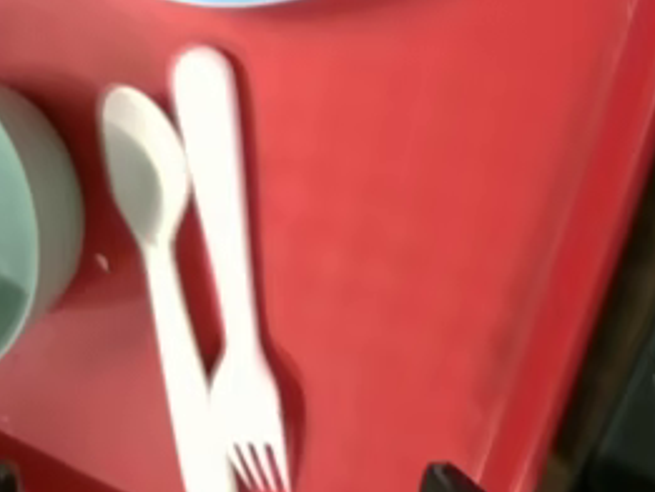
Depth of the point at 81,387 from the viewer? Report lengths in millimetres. Around 316mm.
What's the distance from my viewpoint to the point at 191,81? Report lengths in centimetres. Around 26.3cm.
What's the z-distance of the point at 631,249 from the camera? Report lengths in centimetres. Around 24.4cm.
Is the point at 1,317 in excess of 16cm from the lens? Yes.
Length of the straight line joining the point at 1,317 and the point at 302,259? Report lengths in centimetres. Around 12.6cm.
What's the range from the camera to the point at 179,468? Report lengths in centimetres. Around 31.0cm.
